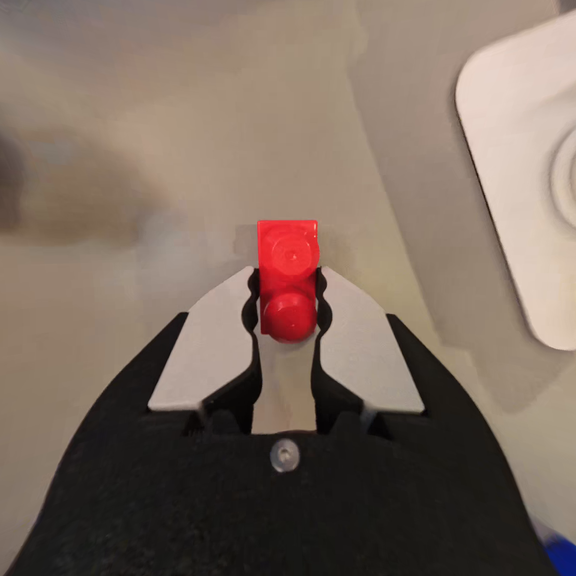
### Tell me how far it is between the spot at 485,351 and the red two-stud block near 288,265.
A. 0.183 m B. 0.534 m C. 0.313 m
A

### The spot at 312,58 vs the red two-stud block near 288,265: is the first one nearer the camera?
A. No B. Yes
A

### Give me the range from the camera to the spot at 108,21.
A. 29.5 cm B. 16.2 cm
B

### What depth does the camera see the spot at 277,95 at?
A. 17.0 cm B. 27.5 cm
A

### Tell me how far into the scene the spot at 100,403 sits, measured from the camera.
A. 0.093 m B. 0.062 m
B

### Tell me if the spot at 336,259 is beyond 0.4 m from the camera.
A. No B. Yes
A

